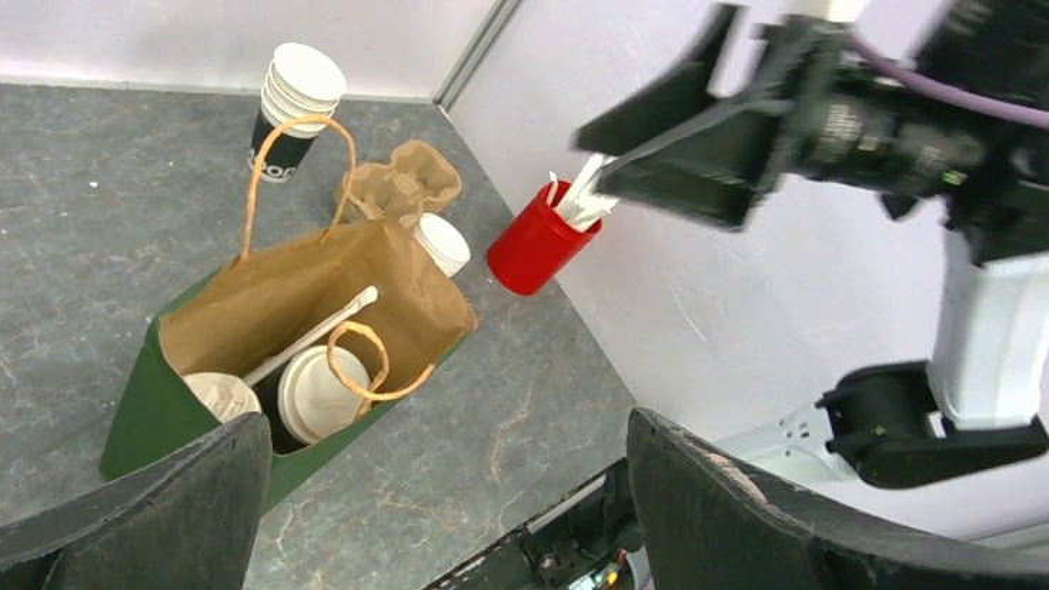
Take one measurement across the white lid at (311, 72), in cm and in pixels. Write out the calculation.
Physical size ≈ 8.6 cm
Edges: (274, 54), (344, 89)
Size in pixels = √((344 - 274)² + (89 - 54)²) = 78 px
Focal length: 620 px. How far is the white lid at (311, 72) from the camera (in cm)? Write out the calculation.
Depth = focal length × physical size / size in pixels = 620 × 8.6 / 78 = 68.4 cm
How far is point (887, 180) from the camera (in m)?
0.34
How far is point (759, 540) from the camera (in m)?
0.08
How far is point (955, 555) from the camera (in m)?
0.07
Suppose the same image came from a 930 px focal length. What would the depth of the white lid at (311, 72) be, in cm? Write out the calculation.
Depth = focal length × physical size / size in pixels = 930 × 8.6 / 78 = 102.5 cm
